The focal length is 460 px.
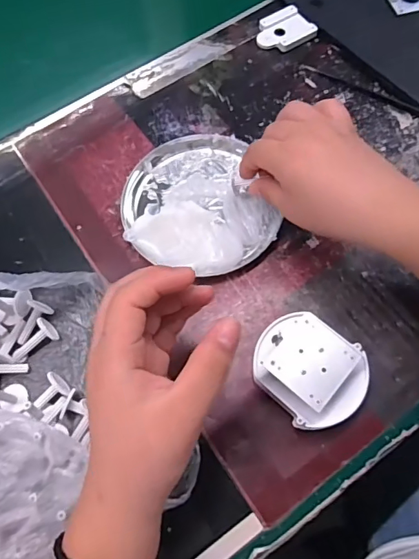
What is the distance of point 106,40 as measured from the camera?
0.838 meters

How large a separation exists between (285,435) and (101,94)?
341mm

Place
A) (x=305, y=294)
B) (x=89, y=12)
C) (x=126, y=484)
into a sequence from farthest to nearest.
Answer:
(x=89, y=12)
(x=305, y=294)
(x=126, y=484)

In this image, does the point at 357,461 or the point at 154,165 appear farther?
the point at 154,165

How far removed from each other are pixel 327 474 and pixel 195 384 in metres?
0.134

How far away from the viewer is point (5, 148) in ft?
1.341

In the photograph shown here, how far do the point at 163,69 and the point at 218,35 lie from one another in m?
0.069

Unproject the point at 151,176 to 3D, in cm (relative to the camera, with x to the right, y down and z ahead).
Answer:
(-5.0, -9.0, 38.6)

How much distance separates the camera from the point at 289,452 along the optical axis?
0.308m

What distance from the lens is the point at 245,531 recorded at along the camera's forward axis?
0.962 ft

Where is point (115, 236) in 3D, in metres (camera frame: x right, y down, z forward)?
(-0.077, -0.036, 0.368)

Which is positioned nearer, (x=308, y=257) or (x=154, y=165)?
(x=308, y=257)

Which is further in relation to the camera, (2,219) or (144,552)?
(2,219)

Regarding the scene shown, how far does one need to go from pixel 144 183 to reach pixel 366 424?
0.249 metres

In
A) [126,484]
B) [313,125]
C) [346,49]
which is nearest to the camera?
[126,484]

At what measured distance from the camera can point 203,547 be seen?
11.43 inches

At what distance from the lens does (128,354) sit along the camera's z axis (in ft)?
0.741

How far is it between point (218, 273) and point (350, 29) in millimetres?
296

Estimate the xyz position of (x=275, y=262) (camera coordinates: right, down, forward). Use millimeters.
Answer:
(51, -15, 355)

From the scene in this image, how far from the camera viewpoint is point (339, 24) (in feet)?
1.443

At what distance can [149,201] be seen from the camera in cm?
38.0

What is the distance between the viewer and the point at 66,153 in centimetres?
40.2

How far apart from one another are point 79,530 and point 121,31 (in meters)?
0.866
